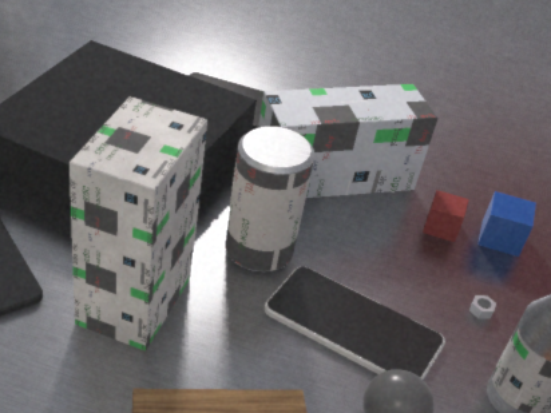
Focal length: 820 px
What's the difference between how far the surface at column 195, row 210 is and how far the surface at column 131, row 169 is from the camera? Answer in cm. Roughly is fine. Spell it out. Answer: eleven centimetres
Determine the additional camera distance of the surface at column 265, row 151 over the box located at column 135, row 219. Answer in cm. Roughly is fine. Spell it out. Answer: twelve centimetres
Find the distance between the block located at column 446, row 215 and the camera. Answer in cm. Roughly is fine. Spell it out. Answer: eighty-three centimetres
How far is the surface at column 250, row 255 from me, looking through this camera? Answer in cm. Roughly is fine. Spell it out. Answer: seventy-five centimetres
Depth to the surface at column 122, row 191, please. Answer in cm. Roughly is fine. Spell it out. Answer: fifty-eight centimetres
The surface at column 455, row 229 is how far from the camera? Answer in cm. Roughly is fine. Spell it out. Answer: eighty-three centimetres
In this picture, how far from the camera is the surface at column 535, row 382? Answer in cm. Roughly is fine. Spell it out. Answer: sixty-five centimetres
